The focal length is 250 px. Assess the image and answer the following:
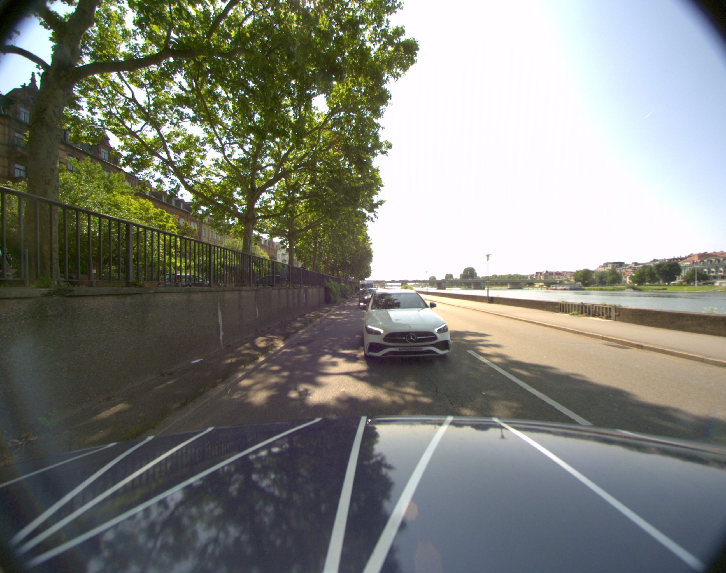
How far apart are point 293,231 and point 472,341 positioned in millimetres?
25713

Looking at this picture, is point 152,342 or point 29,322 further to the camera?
point 152,342

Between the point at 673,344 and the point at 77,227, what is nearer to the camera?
the point at 77,227

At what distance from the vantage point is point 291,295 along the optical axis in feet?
37.4

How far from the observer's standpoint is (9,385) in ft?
8.06

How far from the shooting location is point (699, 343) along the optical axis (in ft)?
22.7

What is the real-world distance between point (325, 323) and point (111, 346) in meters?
8.59

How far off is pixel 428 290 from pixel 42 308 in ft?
137

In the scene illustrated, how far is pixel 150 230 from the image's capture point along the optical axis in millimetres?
22616

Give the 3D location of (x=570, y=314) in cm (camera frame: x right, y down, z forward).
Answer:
(1013, 124, 1253)

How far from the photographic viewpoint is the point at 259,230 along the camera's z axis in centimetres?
2405

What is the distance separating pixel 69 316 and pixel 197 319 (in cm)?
220

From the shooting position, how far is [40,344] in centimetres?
269

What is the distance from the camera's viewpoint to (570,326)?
32.5 ft

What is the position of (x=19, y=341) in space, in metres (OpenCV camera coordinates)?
(-3.44, 0.52, 2.54)

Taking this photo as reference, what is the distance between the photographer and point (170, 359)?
442cm

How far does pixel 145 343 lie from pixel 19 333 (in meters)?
1.47

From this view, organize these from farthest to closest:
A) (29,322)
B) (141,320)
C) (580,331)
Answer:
(580,331)
(141,320)
(29,322)

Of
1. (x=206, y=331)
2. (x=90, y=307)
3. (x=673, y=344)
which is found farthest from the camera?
(x=673, y=344)

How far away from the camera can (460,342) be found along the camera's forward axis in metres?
7.34

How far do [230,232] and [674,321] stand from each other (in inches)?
1177

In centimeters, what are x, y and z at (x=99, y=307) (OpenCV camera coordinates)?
(-338, 23, 326)
